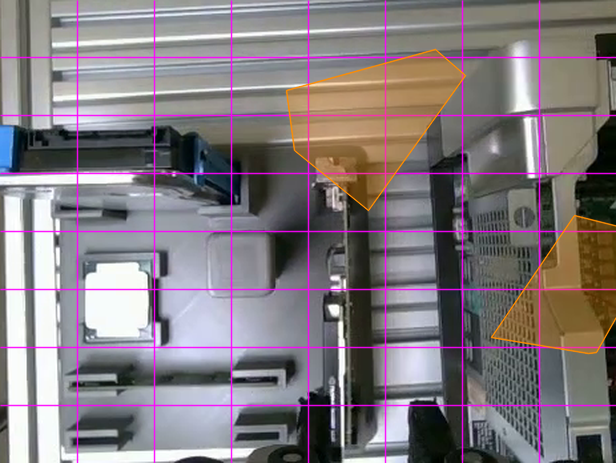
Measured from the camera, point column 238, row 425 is 14 inches away.
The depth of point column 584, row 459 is 8 inches.
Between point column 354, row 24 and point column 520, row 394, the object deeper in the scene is point column 354, row 24.
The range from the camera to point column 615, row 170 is 14 inches.
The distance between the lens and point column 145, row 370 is 15 inches.
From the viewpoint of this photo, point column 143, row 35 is 15 inches away.
